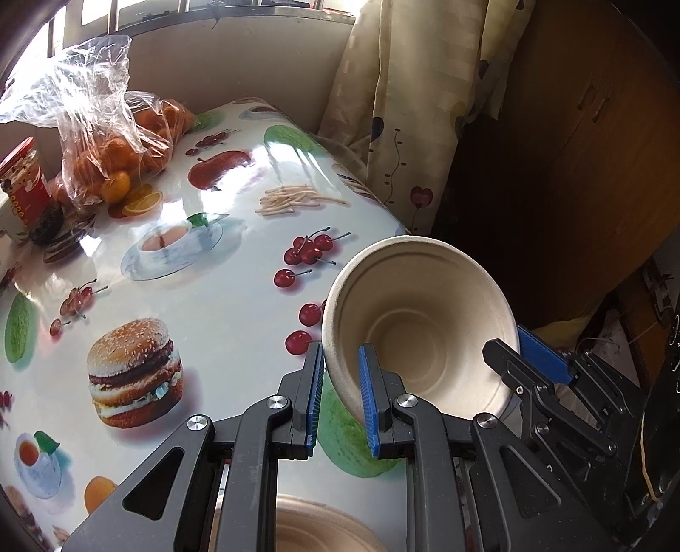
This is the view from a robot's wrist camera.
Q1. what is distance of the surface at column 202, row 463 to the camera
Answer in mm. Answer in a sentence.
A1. Looking through the camera, the surface at column 202, row 463 is about 51mm away.

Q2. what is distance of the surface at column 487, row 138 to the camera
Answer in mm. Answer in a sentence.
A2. Looking through the camera, the surface at column 487, row 138 is about 617mm away.

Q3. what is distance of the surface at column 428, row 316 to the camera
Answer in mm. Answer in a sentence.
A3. Looking through the camera, the surface at column 428, row 316 is about 182mm away.

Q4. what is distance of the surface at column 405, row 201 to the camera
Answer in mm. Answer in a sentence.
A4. Looking through the camera, the surface at column 405, row 201 is about 442mm away.

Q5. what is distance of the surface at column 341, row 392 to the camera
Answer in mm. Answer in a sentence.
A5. Looking through the camera, the surface at column 341, row 392 is about 115mm away.

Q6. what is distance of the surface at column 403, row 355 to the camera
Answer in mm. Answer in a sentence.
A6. Looking through the camera, the surface at column 403, row 355 is about 172mm away.

